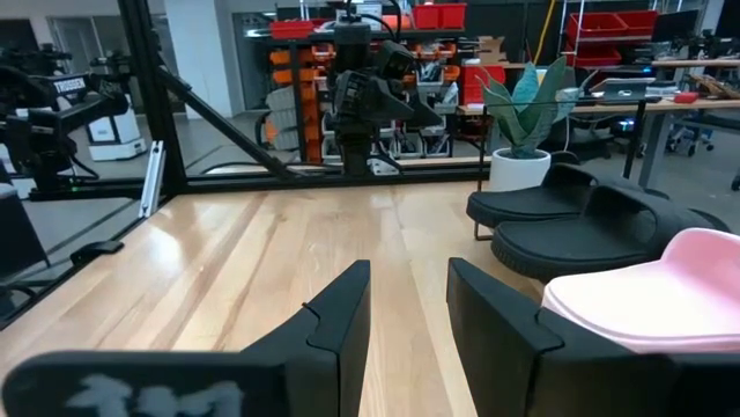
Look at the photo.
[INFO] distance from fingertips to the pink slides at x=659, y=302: 9.2 in
